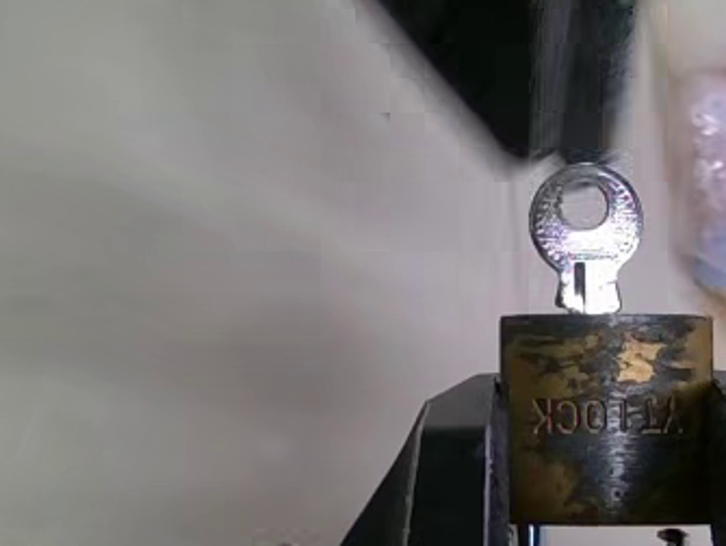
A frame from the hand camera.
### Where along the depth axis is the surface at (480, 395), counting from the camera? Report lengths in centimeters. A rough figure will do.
Close to 9 centimeters.

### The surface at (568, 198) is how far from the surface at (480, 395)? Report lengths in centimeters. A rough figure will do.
I'd say 3 centimeters.

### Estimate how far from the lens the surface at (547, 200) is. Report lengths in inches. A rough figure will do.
4 inches, roughly.

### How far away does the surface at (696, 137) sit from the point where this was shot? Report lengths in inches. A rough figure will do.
16 inches, roughly.

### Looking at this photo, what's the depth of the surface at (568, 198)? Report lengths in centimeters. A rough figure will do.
About 11 centimeters.

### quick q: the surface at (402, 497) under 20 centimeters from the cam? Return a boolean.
true

